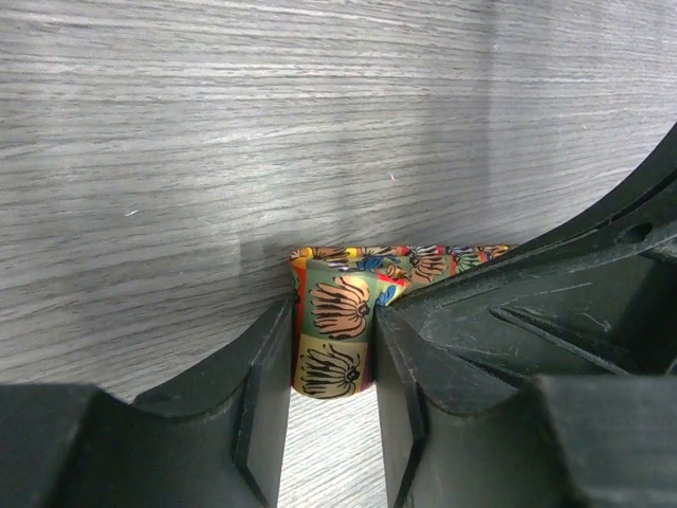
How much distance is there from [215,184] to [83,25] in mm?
49

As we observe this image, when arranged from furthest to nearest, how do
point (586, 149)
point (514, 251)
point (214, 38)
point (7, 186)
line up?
point (586, 149) > point (514, 251) > point (214, 38) > point (7, 186)

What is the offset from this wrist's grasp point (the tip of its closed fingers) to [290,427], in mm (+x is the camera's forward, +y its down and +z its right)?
(17, 44, -15)

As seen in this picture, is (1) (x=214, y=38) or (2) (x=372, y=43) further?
(2) (x=372, y=43)

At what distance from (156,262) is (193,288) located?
13mm

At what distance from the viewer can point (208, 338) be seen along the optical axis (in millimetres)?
141

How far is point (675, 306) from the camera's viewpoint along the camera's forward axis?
13.0cm

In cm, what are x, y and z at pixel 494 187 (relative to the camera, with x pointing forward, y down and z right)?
(21.0, -3.0, 7.2)

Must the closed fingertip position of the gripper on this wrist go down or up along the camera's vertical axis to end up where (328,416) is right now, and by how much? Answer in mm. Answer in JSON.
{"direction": "down", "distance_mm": 44}

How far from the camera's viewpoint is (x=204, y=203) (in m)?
0.133

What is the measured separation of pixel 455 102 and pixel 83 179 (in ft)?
0.457

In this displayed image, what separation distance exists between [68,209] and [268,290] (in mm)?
62

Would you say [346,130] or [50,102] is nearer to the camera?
[50,102]

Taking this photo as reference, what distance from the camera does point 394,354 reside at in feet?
0.322

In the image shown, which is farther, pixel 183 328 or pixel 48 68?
pixel 183 328

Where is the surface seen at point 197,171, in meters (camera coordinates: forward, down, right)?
(0.130, -0.023, -0.040)

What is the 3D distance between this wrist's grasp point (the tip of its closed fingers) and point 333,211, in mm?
35

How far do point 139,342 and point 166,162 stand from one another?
0.051m

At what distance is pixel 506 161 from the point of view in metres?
0.212

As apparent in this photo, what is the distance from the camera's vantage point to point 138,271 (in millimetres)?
125

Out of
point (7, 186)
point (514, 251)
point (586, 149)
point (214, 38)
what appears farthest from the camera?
point (586, 149)

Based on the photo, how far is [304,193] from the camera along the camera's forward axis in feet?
0.498

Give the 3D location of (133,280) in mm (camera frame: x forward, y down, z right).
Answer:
(125, 7, -56)

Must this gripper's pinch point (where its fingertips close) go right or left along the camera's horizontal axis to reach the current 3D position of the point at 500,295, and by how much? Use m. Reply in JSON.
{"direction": "right", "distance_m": 0.055}

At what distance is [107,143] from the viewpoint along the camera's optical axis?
4.54 inches

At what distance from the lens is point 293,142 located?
14.6 cm
